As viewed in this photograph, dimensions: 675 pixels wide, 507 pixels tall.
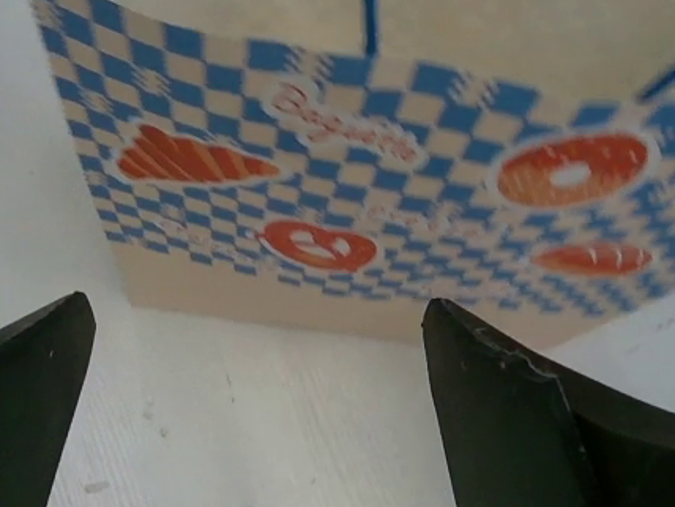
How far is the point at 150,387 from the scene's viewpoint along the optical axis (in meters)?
0.394

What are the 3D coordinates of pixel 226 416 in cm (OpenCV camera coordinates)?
(-7.3, 10.6, 39.8)

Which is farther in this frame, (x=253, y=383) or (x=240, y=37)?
(x=253, y=383)

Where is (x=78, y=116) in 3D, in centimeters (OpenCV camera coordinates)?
(-9.3, -4.9, 21.3)

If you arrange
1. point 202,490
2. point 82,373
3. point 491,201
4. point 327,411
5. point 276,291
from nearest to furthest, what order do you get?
1. point 82,373
2. point 491,201
3. point 276,291
4. point 202,490
5. point 327,411

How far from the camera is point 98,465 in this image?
376 millimetres

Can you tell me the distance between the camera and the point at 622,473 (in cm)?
6.7

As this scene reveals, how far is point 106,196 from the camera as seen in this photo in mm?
262

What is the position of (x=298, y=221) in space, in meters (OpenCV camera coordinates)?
(-0.016, -0.013, 0.248)

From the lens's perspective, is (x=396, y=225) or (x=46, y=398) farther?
(x=396, y=225)

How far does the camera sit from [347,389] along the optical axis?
1.365ft

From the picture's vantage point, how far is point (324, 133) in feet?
0.625

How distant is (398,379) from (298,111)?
278mm

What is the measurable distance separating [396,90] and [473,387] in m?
0.089

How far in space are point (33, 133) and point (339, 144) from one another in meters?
0.325

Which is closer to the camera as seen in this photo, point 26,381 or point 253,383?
point 26,381

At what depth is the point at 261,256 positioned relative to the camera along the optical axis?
29.0cm

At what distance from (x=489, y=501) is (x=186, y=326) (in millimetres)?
328

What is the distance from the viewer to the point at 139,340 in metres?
0.401

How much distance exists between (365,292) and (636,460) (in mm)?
258

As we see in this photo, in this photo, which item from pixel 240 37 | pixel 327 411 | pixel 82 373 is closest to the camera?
pixel 82 373

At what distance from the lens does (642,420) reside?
3.21 inches

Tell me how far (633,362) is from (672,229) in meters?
0.239
